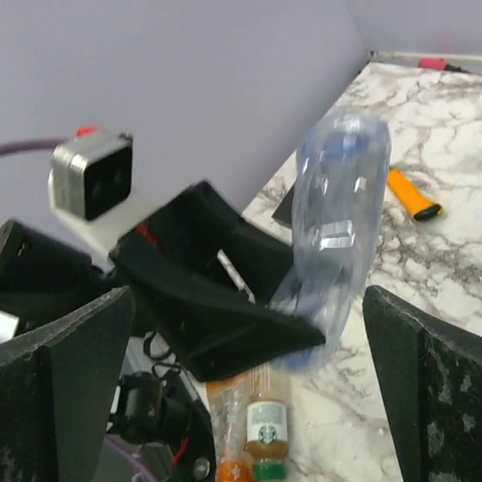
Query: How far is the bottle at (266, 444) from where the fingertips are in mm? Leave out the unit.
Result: 411
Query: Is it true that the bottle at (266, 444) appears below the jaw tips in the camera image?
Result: yes
